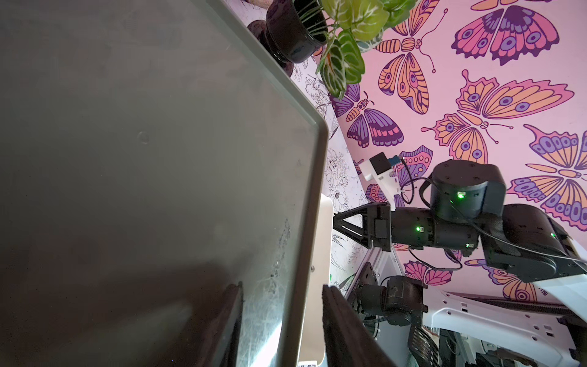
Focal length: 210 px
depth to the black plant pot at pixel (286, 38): 12 inches.
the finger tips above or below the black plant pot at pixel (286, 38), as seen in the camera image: Below.
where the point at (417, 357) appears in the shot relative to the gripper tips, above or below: Below.
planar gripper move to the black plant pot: Right by 0 inches, up by 5 inches.
